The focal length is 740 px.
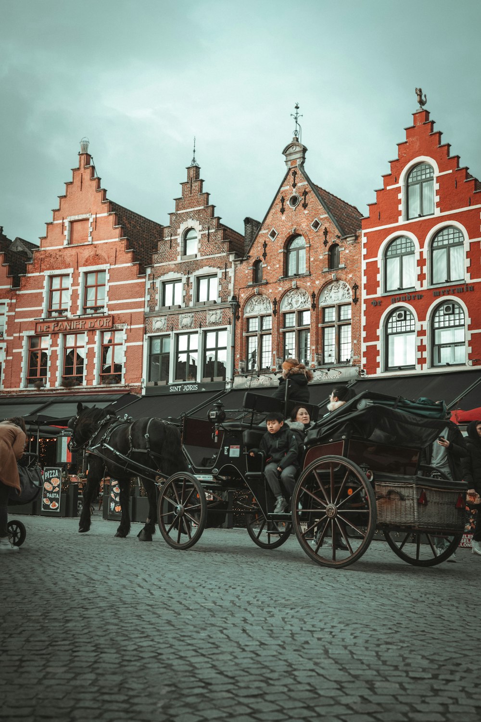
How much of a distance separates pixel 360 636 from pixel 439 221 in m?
20.3

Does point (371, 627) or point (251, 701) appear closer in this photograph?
point (251, 701)

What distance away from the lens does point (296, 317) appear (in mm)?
25516

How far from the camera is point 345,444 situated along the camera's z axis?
23.5ft

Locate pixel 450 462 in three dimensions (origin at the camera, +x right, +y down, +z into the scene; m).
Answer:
(2.58, 1.24, 9.12)

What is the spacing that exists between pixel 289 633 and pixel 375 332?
784 inches

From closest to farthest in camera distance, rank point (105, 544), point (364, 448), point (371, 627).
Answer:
point (371, 627) → point (364, 448) → point (105, 544)

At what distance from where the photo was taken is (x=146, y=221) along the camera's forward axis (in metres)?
33.8

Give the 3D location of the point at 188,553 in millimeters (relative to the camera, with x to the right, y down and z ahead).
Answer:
(-572, 2132, 8227)

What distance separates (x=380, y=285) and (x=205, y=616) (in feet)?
65.9

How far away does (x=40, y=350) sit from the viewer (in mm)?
31516

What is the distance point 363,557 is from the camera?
8.81m

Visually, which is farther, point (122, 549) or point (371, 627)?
point (122, 549)

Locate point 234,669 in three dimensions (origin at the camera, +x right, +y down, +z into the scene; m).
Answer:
(-0.03, 1.42, 3.43)

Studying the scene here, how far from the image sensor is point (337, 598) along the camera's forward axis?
17.5 feet

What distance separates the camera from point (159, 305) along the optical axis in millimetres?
29141

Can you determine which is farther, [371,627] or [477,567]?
[477,567]

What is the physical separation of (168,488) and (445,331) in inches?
603

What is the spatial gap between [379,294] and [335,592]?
18834mm

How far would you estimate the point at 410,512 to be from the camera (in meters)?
6.85

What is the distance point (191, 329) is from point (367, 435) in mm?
21180

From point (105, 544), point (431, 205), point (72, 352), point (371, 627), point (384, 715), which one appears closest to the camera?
point (384, 715)

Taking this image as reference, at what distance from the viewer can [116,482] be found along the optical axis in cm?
1672
